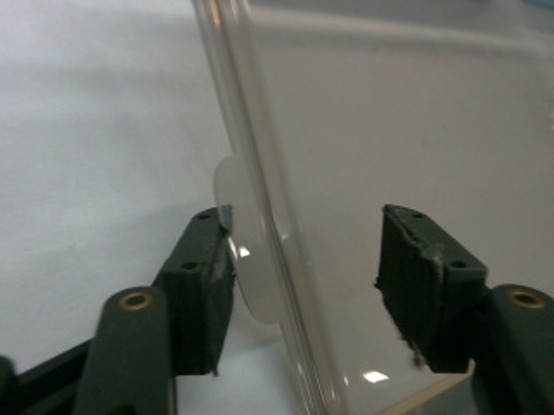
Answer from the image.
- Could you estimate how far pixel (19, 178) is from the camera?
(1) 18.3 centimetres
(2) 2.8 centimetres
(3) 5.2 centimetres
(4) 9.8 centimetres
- (4) 9.8 centimetres
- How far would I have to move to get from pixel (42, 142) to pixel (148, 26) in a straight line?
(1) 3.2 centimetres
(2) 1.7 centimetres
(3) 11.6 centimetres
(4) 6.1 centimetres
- (4) 6.1 centimetres
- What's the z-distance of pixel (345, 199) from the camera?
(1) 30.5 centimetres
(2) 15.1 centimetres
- (2) 15.1 centimetres
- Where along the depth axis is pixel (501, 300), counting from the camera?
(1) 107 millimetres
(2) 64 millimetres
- (2) 64 millimetres
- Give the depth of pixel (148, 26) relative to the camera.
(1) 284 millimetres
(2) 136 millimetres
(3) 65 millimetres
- (2) 136 millimetres
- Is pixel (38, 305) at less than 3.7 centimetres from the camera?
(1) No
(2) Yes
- (1) No
